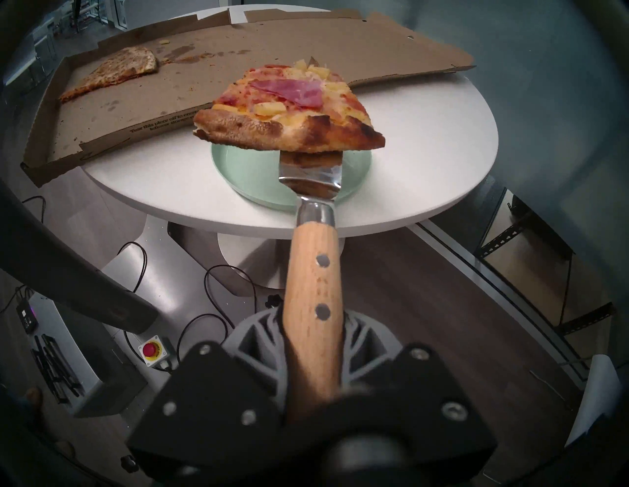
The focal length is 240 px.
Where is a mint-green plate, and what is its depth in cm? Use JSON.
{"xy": [252, 171], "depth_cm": 26.1}
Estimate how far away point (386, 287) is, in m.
0.984
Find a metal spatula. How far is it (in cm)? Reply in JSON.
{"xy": [313, 300], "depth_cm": 10.2}
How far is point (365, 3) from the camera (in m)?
0.731
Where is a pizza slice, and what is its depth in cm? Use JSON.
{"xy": [298, 109], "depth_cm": 14.6}
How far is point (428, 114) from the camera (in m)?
0.391
